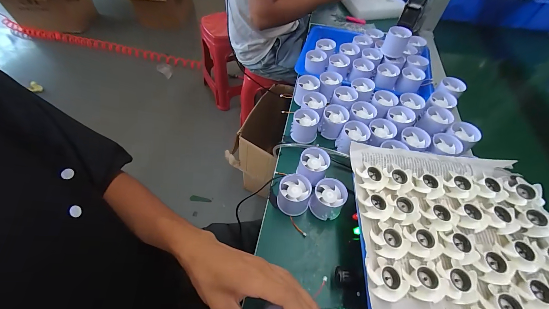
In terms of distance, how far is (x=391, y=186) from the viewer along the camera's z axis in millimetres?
344

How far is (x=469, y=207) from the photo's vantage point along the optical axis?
32.5cm

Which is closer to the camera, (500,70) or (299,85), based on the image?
(299,85)

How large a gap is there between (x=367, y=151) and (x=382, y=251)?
151 mm

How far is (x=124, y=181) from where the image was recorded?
0.37 m

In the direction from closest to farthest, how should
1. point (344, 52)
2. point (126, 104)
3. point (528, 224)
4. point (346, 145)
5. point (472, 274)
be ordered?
point (472, 274)
point (528, 224)
point (346, 145)
point (344, 52)
point (126, 104)

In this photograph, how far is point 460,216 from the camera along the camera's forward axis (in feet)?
1.03

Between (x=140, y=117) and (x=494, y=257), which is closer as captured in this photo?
(x=494, y=257)

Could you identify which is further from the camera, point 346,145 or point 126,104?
point 126,104

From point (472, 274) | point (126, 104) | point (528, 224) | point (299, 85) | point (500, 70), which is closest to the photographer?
point (472, 274)

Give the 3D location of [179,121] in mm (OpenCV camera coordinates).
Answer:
(-884, -303, 2250)

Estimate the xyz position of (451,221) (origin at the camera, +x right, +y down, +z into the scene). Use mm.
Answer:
(226, 86, 310)

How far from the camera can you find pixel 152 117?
2.25 meters

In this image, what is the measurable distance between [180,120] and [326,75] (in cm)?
194.4

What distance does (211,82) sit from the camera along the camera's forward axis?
4.921ft

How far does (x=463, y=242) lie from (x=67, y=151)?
0.48 metres

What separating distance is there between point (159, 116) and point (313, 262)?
7.383 ft

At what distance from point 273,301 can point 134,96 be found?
93.78 inches

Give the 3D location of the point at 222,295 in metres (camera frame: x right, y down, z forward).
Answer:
(-0.054, 0.146, 0.252)

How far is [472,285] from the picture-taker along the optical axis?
0.873 feet

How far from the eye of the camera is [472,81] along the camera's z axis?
1157 mm

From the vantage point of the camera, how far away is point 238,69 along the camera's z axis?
5.737ft

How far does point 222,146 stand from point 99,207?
2007 mm
